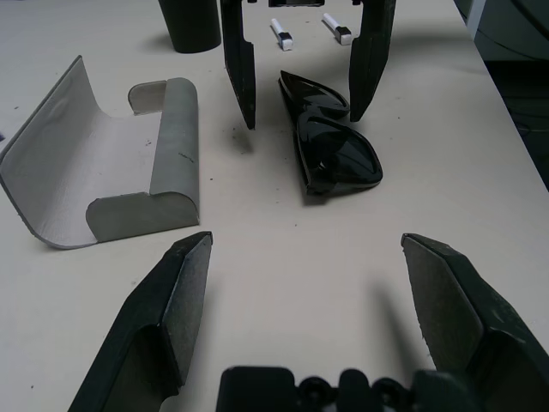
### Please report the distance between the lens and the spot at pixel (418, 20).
Looks like 415 millimetres.

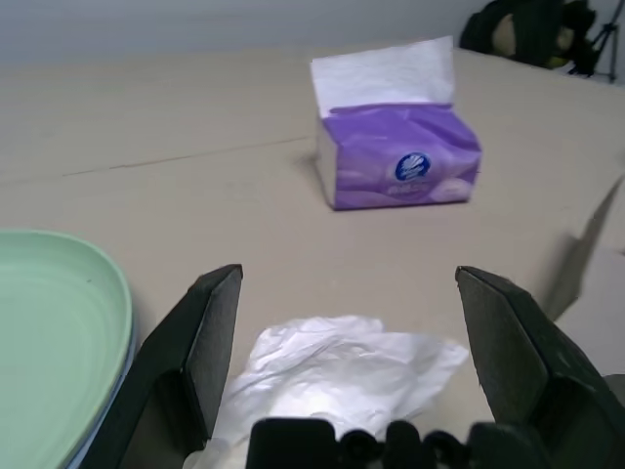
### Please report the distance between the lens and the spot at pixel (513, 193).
Looks like 343 millimetres.

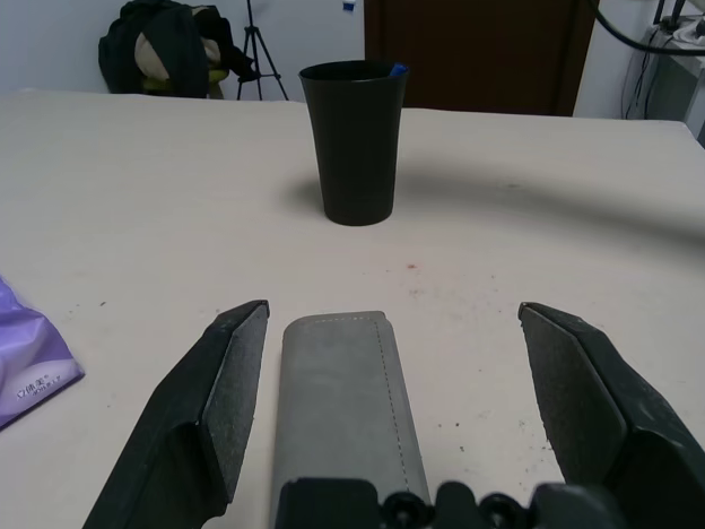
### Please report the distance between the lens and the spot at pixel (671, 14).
Looks like 1677 millimetres.

